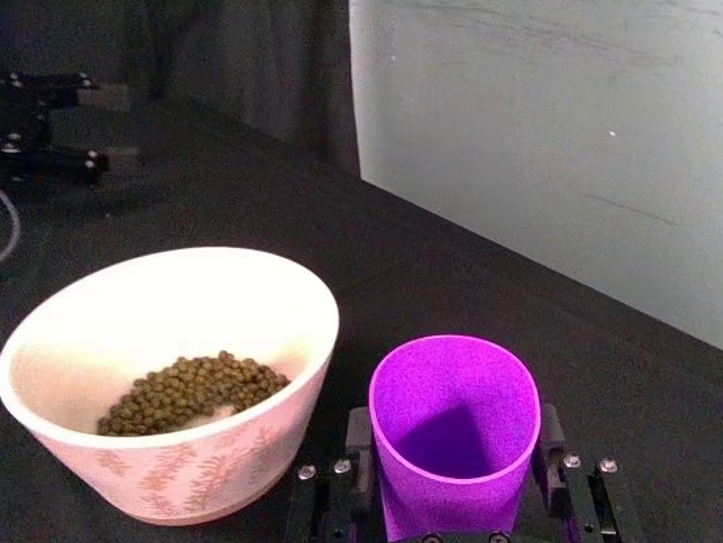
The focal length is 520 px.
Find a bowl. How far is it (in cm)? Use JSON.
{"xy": [80, 444], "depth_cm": 16.8}
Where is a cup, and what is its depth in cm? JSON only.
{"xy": [454, 426], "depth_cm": 17.4}
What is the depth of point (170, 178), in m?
0.549
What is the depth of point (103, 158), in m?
0.333
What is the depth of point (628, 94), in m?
0.629
